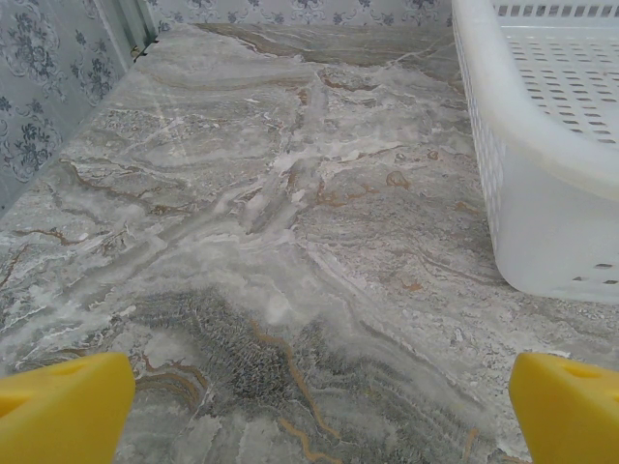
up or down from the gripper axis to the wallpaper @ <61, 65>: Up.
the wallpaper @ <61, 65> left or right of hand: Left.
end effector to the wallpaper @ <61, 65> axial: 307 mm.
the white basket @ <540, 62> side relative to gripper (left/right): Right.
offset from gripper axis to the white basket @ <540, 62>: Right: 175 mm, up: 65 mm.
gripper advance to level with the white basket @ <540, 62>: 261 mm.
